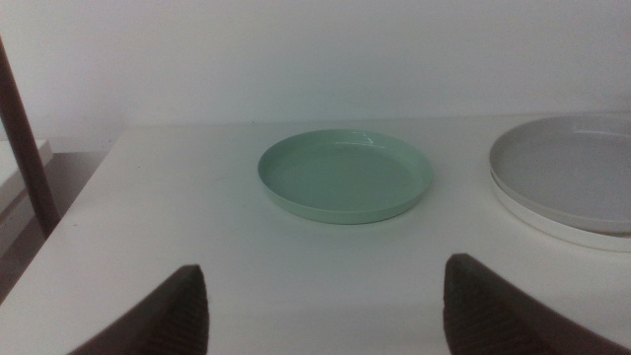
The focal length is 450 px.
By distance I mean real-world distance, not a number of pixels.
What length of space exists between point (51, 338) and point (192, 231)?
0.137m

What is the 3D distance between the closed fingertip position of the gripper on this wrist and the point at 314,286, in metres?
0.227

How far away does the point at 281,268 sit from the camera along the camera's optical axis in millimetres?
357

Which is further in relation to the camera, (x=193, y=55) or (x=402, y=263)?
(x=193, y=55)

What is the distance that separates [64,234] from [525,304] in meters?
0.413

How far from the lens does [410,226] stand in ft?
1.340

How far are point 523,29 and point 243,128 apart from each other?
0.394 metres

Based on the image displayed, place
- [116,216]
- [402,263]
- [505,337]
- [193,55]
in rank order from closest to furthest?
[505,337], [402,263], [116,216], [193,55]

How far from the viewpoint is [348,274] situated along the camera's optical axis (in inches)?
13.80

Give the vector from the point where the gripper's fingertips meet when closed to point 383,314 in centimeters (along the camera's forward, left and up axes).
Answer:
(19.5, -4.0, -6.6)

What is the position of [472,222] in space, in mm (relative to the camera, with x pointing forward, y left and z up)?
(412, -140, -39)

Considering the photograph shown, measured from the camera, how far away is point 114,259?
370 millimetres

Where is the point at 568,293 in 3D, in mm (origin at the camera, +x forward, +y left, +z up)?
(330, -182, -84)

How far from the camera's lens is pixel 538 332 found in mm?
78

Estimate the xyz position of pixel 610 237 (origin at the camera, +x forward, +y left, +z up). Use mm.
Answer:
(361, -234, -46)

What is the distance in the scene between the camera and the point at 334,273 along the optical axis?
0.352 m

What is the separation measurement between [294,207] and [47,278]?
0.675ft

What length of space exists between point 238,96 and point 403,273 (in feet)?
1.203

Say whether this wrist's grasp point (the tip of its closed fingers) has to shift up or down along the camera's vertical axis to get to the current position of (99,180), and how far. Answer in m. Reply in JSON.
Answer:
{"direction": "up", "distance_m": 0.027}

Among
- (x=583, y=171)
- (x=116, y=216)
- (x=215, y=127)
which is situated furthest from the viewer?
(x=215, y=127)

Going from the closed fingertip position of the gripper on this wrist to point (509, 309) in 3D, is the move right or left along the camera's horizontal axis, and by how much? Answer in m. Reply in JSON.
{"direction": "right", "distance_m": 0.033}

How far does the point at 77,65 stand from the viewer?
578 mm

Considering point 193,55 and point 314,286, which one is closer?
point 314,286

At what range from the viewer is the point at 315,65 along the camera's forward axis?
1.958 ft

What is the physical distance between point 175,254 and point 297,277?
0.351 feet

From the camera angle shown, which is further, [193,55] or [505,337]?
[193,55]

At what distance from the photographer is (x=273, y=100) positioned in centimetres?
61.7
